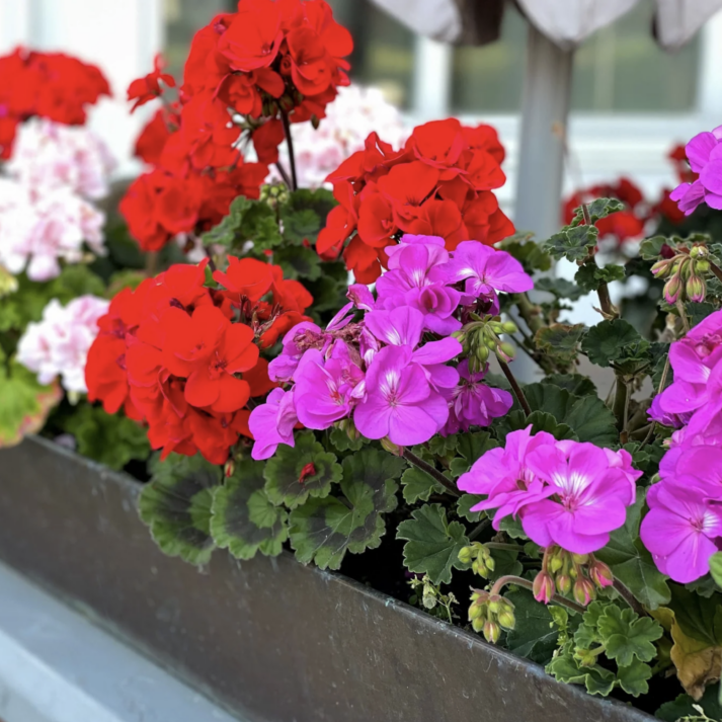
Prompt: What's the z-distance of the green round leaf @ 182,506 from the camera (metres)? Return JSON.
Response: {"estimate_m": 0.653}

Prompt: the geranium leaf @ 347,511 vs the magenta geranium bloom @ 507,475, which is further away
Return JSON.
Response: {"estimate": "geranium leaf"}

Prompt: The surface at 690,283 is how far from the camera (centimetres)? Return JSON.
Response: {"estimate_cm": 52.4}

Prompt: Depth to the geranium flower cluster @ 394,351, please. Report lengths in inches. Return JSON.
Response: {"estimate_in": 20.4}

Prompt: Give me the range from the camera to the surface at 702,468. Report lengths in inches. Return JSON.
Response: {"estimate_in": 19.0}

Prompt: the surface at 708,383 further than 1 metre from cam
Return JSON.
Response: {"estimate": false}

